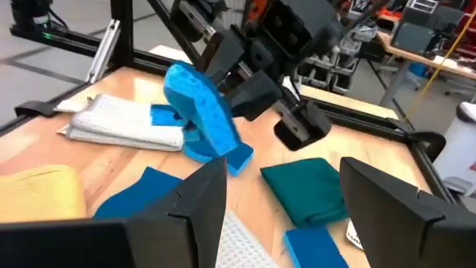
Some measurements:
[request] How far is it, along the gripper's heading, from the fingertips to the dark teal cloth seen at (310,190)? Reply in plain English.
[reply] Ignoring sideways offset, the dark teal cloth seen at (310,190) is ahead of the fingertips along the gripper's axis by 249 millimetres.
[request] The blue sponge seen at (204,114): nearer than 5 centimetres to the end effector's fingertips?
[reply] no
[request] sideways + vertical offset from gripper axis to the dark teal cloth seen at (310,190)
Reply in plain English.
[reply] To line the gripper up with the dark teal cloth seen at (310,190) in its own frame, it should move 63 millimetres to the right and 186 millimetres down.
